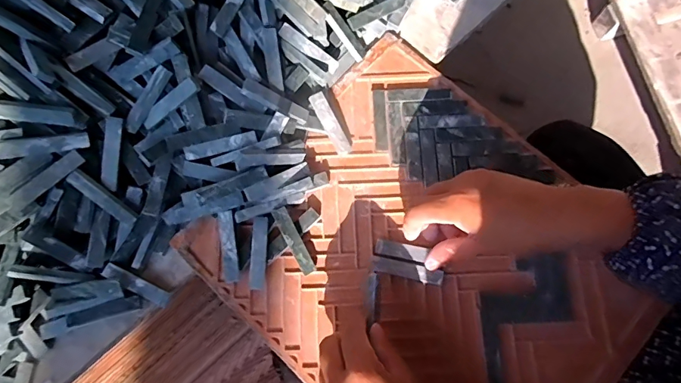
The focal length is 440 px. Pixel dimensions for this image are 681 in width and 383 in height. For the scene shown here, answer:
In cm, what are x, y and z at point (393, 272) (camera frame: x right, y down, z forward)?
(4.7, 7.1, 38.2)

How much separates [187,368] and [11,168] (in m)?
0.302

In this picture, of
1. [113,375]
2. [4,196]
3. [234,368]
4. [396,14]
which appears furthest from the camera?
[234,368]

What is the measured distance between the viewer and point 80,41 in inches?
13.63

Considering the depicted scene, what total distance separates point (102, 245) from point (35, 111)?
0.121m

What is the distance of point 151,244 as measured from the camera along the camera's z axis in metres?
0.389

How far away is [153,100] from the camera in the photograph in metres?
0.366

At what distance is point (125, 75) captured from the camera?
1.198ft

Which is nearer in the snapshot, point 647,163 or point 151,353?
point 151,353

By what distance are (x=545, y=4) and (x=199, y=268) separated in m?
0.913

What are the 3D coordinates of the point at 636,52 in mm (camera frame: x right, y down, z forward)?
(564, -264, 829)

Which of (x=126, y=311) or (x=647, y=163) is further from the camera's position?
(x=647, y=163)

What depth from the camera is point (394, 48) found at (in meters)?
0.436

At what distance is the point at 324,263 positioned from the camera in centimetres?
39.2

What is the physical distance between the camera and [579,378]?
0.360 m

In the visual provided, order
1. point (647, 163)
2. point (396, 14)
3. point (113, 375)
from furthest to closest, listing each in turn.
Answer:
point (647, 163) → point (113, 375) → point (396, 14)

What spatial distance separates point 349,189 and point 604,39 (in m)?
0.791

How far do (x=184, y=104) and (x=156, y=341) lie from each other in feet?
1.033

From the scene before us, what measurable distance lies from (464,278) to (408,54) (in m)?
0.223

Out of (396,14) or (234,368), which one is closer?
(396,14)

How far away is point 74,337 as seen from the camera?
1.216 feet

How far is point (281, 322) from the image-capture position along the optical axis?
379mm

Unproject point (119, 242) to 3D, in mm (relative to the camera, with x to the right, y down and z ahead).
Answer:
(-192, 44, 378)
